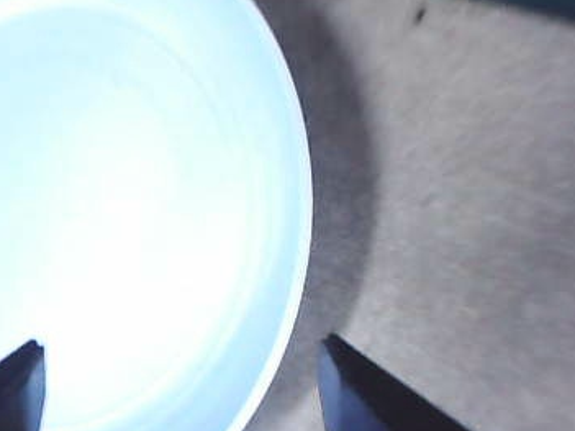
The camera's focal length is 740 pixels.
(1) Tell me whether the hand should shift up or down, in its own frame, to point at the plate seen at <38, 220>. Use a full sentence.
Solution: To aim directly at the plate seen at <38, 220>, the end effector must shift, in its own frame, down.
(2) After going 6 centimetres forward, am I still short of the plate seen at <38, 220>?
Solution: Yes.
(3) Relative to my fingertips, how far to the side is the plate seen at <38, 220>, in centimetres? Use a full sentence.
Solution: The side offset from the fingertips to the plate seen at <38, 220> works out to 4.9 centimetres left.
